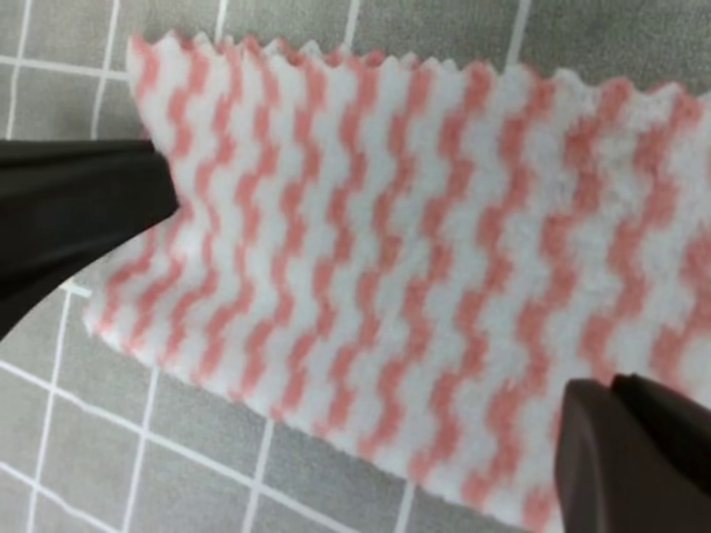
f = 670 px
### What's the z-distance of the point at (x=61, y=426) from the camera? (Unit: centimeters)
24.7 cm

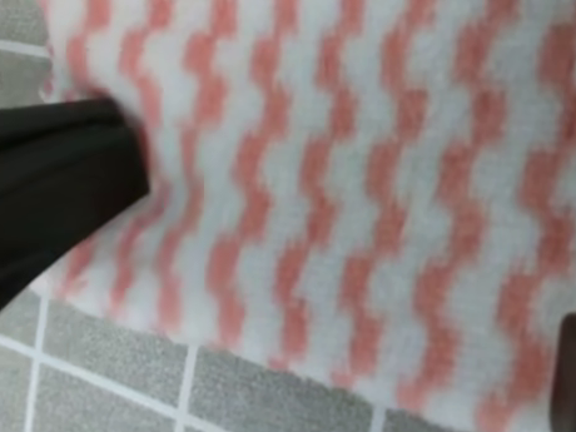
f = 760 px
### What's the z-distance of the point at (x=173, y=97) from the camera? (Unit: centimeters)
17.1 cm

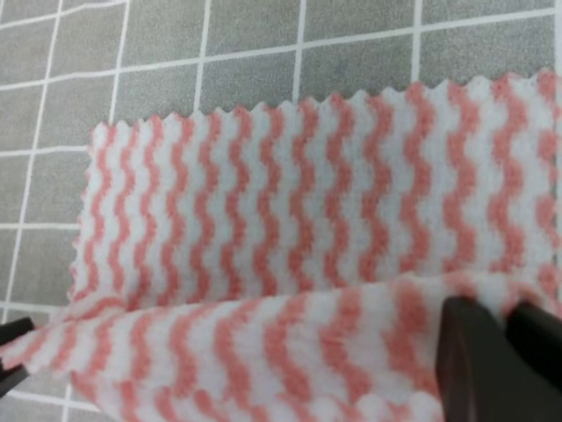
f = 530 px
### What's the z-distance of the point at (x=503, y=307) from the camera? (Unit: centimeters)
11.5 cm

